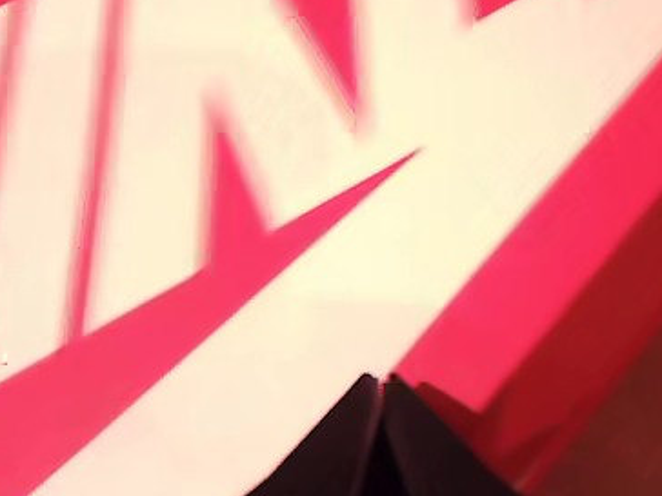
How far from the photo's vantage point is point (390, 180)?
0.519 ft

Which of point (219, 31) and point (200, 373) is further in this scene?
point (219, 31)

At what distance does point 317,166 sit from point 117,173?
4.7 centimetres

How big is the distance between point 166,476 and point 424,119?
8.2cm

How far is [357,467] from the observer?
0.325ft

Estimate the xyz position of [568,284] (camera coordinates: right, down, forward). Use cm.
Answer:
(4.0, 0.6, 13.7)

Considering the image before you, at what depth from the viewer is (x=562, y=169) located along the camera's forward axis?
14.7cm

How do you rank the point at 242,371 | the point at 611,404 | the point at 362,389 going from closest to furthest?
the point at 362,389
the point at 242,371
the point at 611,404

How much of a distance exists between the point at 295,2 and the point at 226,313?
0.076 meters

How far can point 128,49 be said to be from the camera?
19.9cm

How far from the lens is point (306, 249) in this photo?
0.517 ft

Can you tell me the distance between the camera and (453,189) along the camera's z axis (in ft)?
0.500

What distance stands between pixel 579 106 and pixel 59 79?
0.124 meters

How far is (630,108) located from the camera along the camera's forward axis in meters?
0.148

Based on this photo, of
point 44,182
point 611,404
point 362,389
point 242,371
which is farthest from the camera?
point 611,404

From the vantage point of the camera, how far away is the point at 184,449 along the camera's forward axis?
14.8 centimetres

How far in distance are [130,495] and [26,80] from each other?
0.110 metres

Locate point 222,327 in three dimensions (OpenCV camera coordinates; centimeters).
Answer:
(-2.0, 1.5, 15.6)

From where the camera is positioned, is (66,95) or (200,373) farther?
(66,95)

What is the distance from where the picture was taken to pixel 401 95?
0.546 feet

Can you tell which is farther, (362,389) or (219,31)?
(219,31)

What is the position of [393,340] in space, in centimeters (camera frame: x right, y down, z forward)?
(1.1, 1.6, 14.3)
